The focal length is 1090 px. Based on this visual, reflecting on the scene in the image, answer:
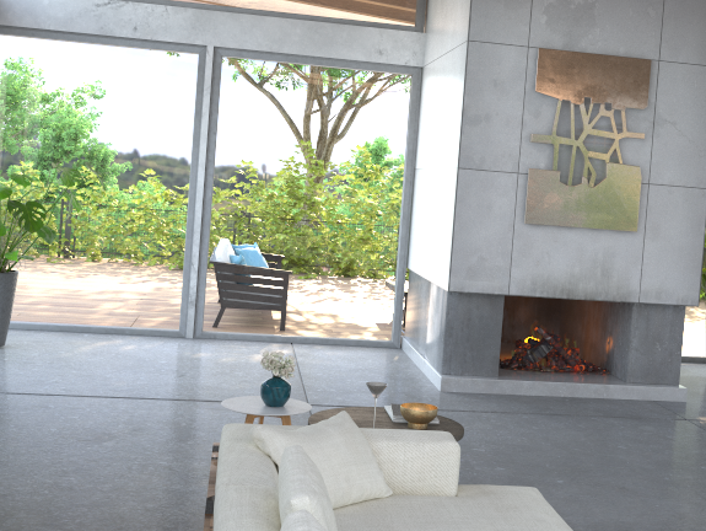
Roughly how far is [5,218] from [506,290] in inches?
166

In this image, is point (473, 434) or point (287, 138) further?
point (287, 138)

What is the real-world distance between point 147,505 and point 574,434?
3.11 metres

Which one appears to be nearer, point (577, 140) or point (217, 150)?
point (577, 140)

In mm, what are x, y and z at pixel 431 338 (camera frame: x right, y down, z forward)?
(651, 602, 8995)

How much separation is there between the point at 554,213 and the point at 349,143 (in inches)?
104

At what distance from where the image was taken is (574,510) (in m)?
5.39

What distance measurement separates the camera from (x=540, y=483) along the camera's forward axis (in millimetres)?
5859

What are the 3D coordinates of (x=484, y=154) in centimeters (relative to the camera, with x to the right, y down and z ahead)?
(100, -85, 823)

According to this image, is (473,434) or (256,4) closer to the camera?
(473,434)

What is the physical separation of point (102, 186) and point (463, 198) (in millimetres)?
3232

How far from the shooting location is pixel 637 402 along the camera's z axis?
27.6 feet

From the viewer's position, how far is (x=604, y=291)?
8411 mm

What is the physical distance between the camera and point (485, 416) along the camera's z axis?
7.54 m

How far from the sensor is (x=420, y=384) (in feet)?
28.3

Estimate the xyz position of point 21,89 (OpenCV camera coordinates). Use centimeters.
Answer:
(-294, -157, 996)

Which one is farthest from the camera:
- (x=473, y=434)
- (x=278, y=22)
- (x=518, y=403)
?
(x=278, y=22)

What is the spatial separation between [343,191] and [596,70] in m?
2.97

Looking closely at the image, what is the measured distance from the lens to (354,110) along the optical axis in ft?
33.6

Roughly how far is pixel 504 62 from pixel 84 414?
394cm

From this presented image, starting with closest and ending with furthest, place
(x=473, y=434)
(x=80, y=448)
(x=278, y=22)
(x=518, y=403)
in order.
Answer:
(x=80, y=448)
(x=473, y=434)
(x=518, y=403)
(x=278, y=22)

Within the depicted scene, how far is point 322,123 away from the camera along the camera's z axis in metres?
10.2

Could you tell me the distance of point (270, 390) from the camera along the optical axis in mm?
4812
